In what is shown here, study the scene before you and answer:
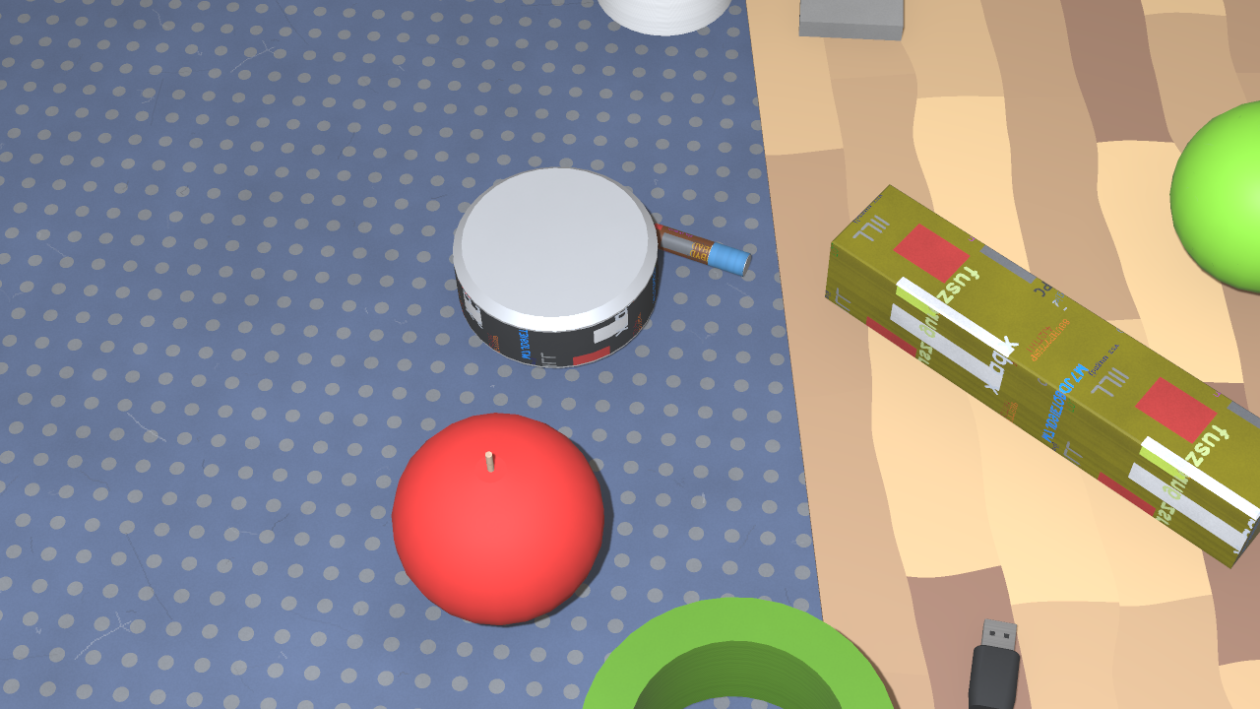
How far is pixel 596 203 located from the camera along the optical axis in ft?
2.634

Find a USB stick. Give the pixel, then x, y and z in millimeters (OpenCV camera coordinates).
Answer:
(994, 668), at (134, 116, 709)

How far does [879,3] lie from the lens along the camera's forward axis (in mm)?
894

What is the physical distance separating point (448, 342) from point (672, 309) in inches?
3.77

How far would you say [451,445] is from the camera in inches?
27.52

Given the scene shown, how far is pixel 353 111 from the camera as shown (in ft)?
2.885

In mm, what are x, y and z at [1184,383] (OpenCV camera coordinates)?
(213, 11, 740)

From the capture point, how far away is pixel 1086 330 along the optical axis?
0.754 metres

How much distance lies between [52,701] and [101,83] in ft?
1.014

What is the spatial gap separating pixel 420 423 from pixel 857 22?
0.283 meters

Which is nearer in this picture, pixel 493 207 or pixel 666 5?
pixel 493 207

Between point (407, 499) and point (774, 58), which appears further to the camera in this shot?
point (774, 58)

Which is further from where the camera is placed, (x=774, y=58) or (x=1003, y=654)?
(x=774, y=58)

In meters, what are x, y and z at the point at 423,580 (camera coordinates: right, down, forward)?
(-0.075, 0.082, 0.697)

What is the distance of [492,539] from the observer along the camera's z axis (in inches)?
26.79

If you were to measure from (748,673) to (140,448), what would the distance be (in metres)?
0.268

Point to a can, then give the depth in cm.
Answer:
(556, 267), 78.5 cm

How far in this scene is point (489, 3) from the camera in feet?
3.004

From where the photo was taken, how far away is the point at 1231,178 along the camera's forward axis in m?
0.764
